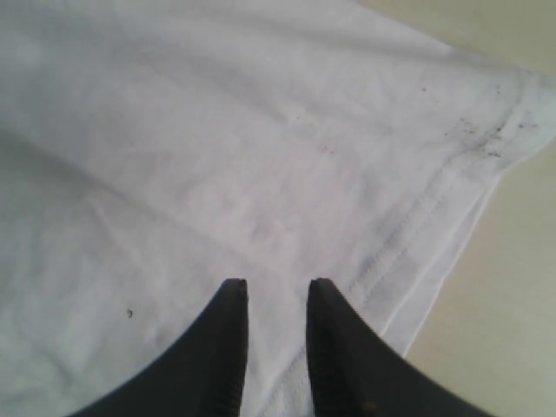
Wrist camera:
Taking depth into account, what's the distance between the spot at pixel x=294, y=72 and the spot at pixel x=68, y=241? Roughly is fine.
Looks like 5 in.
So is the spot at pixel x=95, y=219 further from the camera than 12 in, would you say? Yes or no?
No.
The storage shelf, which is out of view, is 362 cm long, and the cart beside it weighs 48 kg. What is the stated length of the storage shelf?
The storage shelf is stated to be 362 cm long.
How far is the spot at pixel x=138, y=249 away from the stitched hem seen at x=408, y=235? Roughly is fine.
Close to 5 in.
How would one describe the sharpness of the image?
Somewhat soft and slightly blurry
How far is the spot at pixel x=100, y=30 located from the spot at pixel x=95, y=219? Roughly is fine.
It's about 3 in.
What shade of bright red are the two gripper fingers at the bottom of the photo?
They are black, not red.
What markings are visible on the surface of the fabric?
Small, scattered dark spots
